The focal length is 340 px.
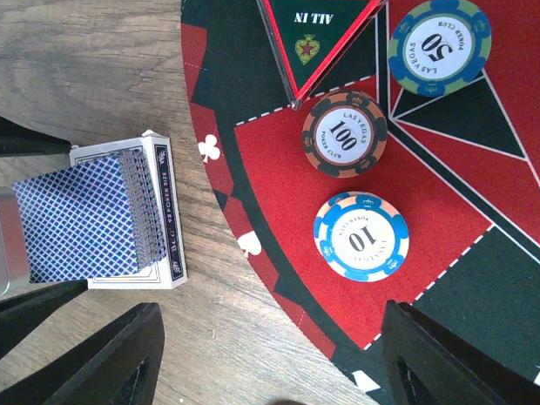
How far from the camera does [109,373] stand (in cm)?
6.6

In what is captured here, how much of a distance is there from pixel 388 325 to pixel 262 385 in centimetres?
13.9

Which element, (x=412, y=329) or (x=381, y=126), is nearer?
(x=412, y=329)

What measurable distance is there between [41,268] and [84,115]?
10.4 cm

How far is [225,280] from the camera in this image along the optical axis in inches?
8.01

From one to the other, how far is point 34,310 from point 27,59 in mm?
178

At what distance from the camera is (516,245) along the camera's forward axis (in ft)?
0.491

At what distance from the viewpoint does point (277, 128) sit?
181mm

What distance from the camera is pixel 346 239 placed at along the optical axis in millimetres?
158

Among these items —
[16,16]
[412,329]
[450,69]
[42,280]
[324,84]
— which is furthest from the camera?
[16,16]

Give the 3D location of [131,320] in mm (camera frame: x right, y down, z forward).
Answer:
(-32, 27, 78)

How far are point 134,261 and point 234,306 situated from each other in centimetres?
6.5

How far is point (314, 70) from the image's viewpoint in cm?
16.8

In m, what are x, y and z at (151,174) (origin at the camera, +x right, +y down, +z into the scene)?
(-0.067, -0.016, 0.192)

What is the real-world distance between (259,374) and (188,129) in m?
0.153

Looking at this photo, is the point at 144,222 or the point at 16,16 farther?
the point at 16,16

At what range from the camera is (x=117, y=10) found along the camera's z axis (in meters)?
0.211

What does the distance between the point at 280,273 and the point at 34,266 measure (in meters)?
0.145

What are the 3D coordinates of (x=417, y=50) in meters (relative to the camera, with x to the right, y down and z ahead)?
(0.064, -0.066, 0.147)

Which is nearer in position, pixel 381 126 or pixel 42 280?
pixel 381 126

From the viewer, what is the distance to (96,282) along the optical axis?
0.213 m

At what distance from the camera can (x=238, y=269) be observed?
200 mm

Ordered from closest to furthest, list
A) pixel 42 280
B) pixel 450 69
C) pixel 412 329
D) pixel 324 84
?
pixel 412 329 → pixel 450 69 → pixel 324 84 → pixel 42 280
